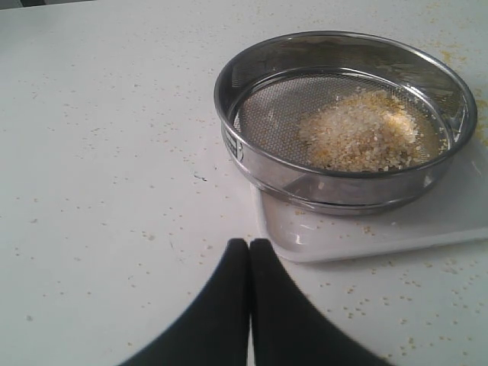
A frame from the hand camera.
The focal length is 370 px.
Compared with the fingertips, the sieve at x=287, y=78 sits off to the side by 4.5 cm right.
Compared with the fingertips, the white tray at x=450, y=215 sits off to the side by 15.3 cm right.
In the pointing direction, the distance still to close between the jaws and the white tray is 15.2 cm.
From the hand camera's perspective, the sieve is offset from the gripper centerline by 2.0 cm up.
